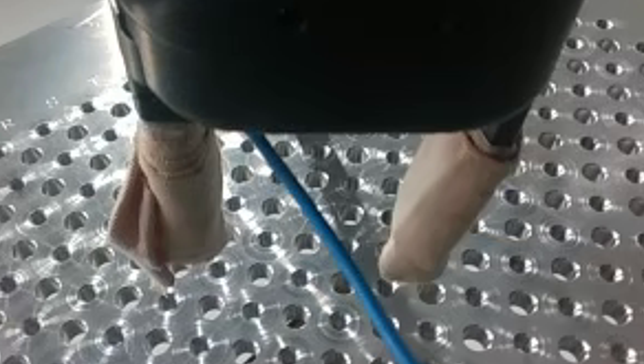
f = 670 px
### What's the range from the camera to pixel (100,25)?
approximately 308 mm

### Please report the distance between the lens and pixel (87,91).
approximately 281 mm

### What depth would a depth sensor at the camera report for pixel (109,54)?
approximately 296 mm

### Guess how far pixel (587,195) is from the lens.
approximately 246 mm

### Tell me how far into the scene pixel (31,347) sits, measured from the camera.
approximately 209 mm

